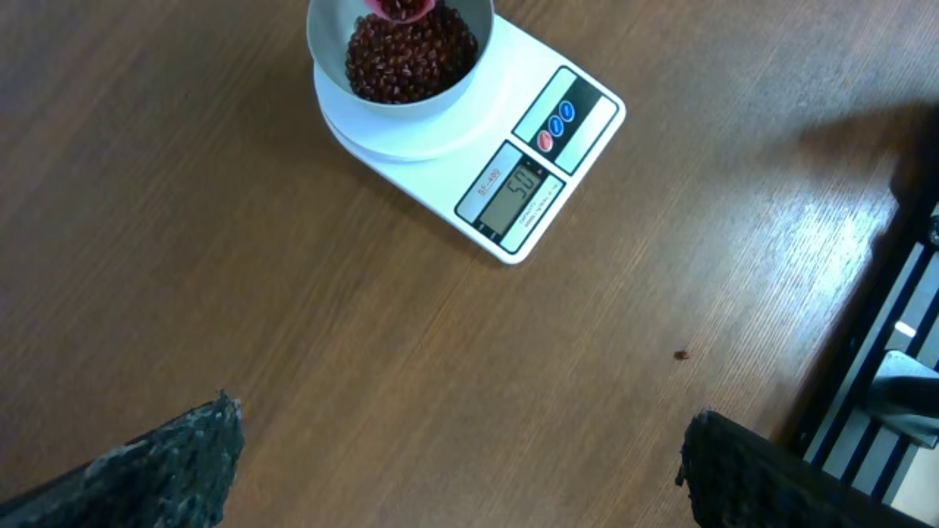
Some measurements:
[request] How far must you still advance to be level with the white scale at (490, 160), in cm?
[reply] 27.7
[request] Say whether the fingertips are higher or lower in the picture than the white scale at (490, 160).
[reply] lower
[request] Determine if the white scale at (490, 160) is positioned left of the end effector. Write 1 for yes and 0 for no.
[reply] 0
